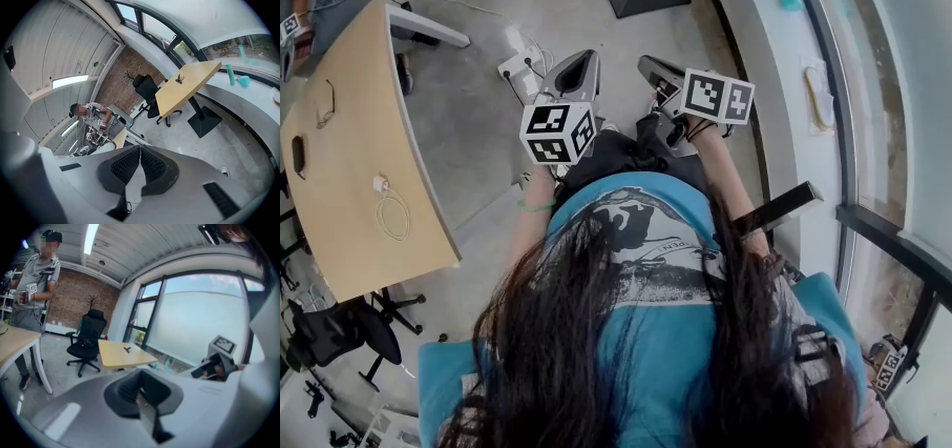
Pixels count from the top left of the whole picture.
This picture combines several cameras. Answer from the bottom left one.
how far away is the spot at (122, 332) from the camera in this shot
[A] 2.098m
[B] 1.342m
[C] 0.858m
A
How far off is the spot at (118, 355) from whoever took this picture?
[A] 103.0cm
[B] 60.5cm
B
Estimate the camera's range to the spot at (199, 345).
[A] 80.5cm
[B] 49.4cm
A
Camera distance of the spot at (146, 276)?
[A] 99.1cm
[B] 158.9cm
B
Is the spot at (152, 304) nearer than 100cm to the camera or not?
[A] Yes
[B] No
B
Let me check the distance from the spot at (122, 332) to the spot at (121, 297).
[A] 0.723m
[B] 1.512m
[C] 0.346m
B
